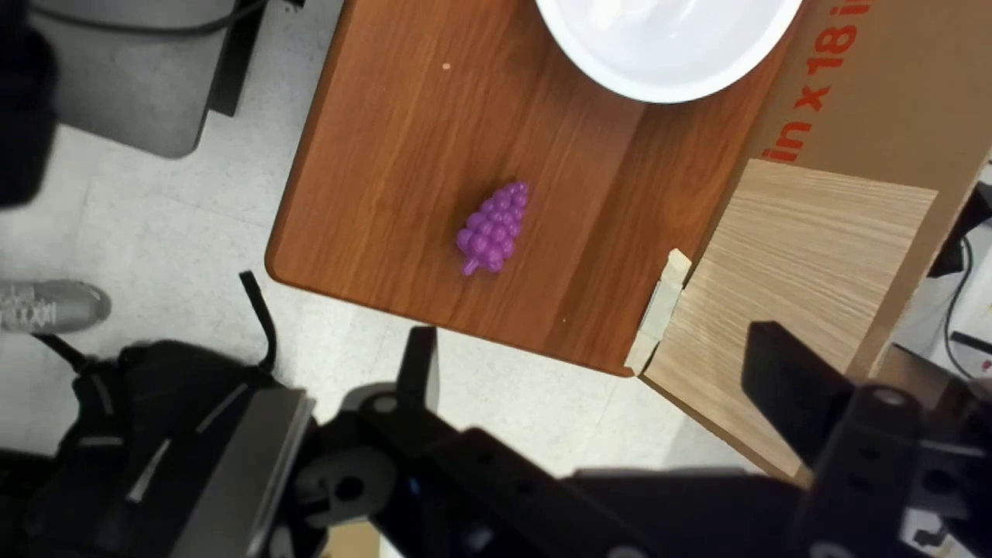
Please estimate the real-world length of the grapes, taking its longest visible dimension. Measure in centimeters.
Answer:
8.5 cm.
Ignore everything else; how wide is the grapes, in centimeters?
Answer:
3.8 cm.
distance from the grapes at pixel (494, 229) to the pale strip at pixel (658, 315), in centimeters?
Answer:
19.3 cm.
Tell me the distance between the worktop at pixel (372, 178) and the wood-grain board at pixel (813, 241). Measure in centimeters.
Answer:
34.4 cm.
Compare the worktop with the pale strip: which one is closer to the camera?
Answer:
The worktop.
